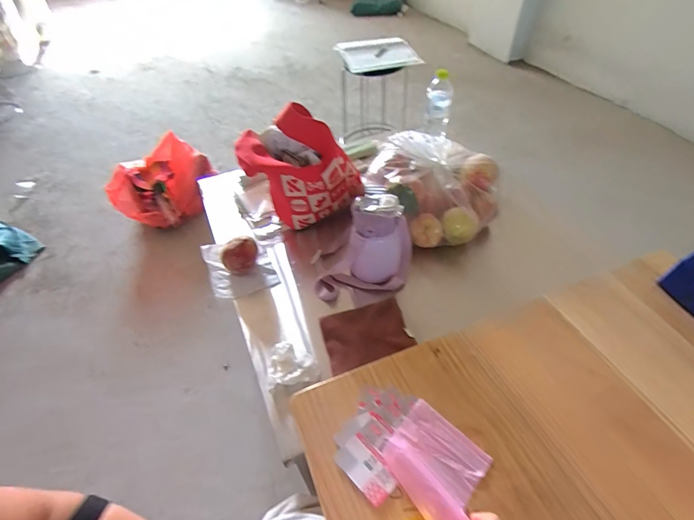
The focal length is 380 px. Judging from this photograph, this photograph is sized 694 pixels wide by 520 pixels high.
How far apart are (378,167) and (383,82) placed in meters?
1.086

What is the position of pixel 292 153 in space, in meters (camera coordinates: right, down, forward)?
(-0.118, -0.231, 0.820)

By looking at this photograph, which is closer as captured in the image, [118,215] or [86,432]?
[86,432]

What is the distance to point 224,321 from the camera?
1348 millimetres

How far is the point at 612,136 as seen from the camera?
1988 millimetres

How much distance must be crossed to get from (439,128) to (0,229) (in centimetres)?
202.3

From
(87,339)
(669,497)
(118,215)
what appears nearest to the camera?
(669,497)

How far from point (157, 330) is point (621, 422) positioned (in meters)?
1.367

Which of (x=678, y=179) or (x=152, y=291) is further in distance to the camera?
(x=678, y=179)

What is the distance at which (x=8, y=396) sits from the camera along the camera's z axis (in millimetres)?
1234

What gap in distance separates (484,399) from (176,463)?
0.857m

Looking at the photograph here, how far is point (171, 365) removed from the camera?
127.1 cm

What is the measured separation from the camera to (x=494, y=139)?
5.883 feet

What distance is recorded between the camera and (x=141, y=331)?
1380mm

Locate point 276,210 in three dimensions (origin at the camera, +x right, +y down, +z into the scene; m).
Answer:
(-0.168, -0.118, 0.900)

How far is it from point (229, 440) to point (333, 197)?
0.717 meters

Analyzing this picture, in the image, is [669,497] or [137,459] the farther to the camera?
[137,459]

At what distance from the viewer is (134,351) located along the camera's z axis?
1.334 m

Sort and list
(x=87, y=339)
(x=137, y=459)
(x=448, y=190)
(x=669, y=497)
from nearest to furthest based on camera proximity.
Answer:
(x=669, y=497), (x=448, y=190), (x=137, y=459), (x=87, y=339)

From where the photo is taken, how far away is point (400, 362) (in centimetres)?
58.1

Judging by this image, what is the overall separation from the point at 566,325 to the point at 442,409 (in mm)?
243

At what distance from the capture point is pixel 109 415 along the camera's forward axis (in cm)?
114.2

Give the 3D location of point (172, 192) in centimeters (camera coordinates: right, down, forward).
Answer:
(-82.6, -32.1, 179.1)
